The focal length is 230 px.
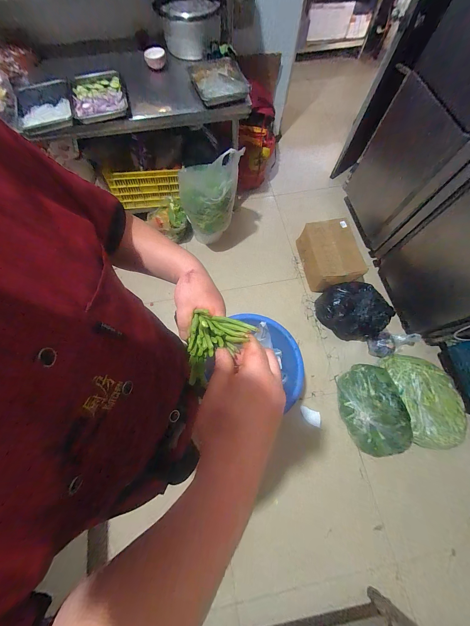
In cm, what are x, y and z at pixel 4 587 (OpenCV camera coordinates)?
(-17.7, 20.9, 18.2)

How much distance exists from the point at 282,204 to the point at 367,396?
4.845 feet

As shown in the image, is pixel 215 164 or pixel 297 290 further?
pixel 297 290

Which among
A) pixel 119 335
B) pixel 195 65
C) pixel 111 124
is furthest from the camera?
pixel 195 65

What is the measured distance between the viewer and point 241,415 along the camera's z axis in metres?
0.22

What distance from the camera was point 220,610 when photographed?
1130 mm

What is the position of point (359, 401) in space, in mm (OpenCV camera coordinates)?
(671, 471, 1303)

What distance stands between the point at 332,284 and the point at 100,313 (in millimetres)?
1519

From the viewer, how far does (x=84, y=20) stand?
3.249ft

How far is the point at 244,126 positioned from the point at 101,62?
0.86 m

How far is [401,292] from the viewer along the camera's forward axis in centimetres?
165.0

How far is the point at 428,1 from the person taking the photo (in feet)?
3.54

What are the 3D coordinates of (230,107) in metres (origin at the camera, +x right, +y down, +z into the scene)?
(-0.024, -1.043, 1.115)

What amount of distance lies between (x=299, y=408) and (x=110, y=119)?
182.2cm

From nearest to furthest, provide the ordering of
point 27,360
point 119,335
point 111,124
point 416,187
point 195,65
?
point 27,360
point 119,335
point 111,124
point 195,65
point 416,187

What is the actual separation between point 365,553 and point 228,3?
272.4 cm

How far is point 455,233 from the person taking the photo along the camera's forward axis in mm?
1249

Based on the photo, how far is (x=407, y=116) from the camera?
1.33 meters

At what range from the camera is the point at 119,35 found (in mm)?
1042

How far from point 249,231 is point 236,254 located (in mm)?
212

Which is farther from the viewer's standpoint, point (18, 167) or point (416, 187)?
point (416, 187)

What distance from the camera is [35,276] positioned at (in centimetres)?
19.9
